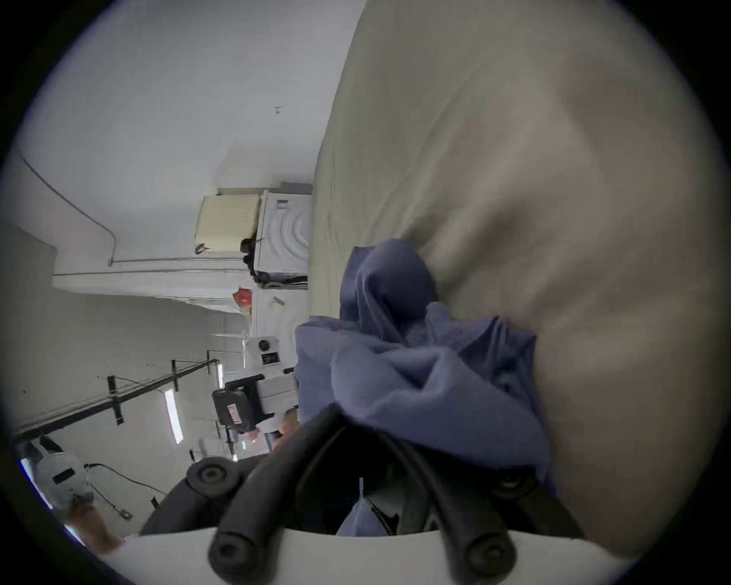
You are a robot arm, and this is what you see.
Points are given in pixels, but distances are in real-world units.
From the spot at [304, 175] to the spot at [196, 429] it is 409 cm.
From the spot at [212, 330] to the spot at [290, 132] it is 338 cm.
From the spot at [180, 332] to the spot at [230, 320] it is 101 cm.
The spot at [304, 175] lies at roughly 130 cm from the camera.
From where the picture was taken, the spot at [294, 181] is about 135 cm away.
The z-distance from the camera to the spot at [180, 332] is 279 cm.
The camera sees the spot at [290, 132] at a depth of 90 cm.
